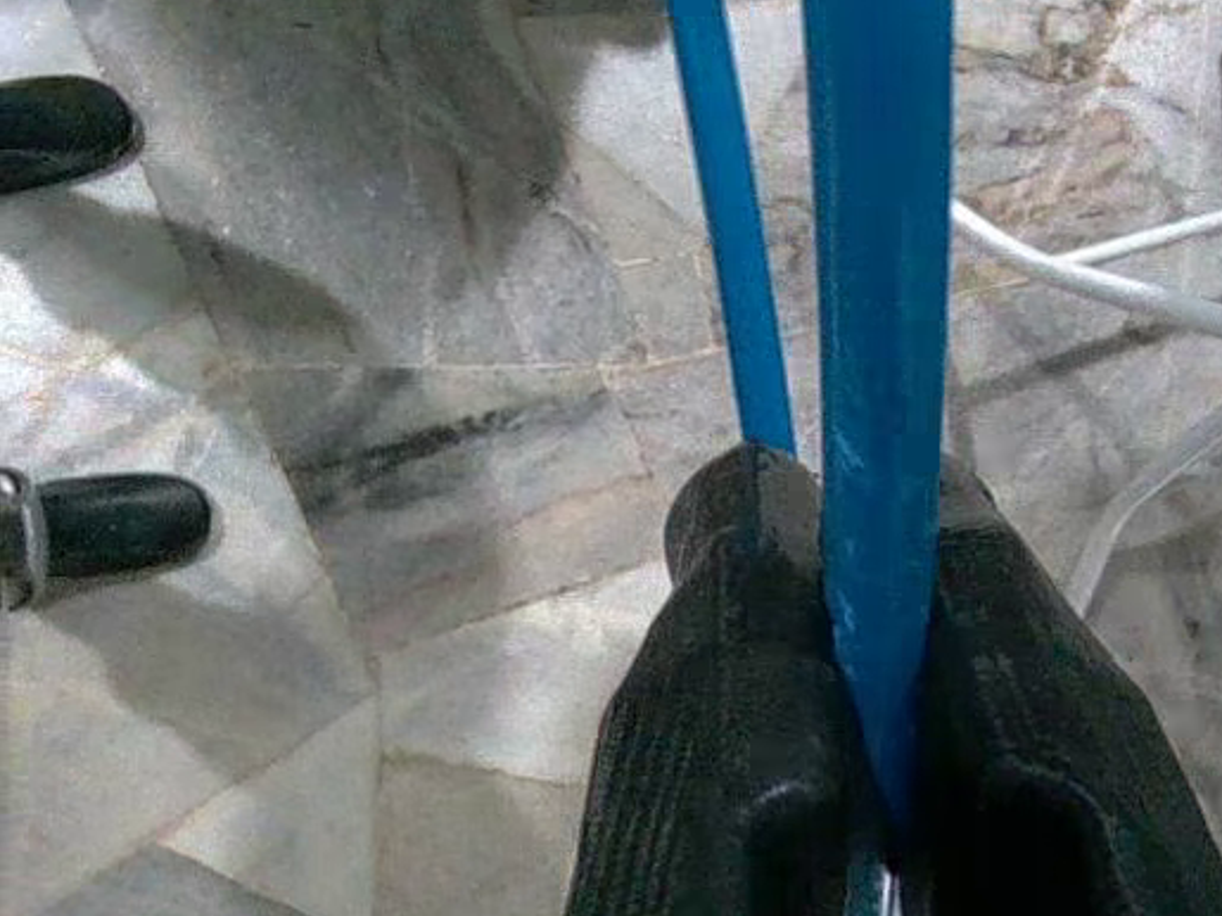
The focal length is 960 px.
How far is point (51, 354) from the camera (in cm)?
64.9
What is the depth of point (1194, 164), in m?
1.035
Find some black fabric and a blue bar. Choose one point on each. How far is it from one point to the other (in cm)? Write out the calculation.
Black fabric: pixel (62, 129), depth ≈ 62.9 cm
Blue bar: pixel (900, 331), depth ≈ 5.7 cm
Gap in the image plane ≈ 50.5 cm
Depth gap = 62.9 − 5.7 = 57.2 cm
Straight-line distance = √(gap in the image plane² + depth gap²) = √(50.5² + 57.2²) = 76.3 cm
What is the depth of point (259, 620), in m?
0.688
